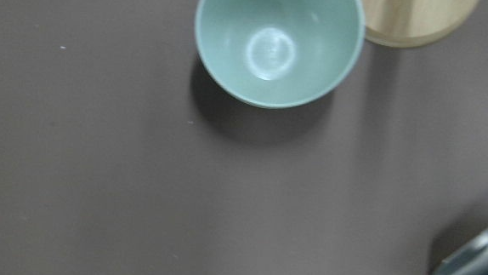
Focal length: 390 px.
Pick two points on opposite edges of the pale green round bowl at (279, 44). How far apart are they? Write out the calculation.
Physical size ≈ 13.0 cm
Edges: (197, 46), (361, 46)
Apparent size = 361 − 197 = 164 px
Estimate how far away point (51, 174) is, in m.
0.37
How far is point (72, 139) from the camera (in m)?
0.37
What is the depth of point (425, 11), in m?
0.36
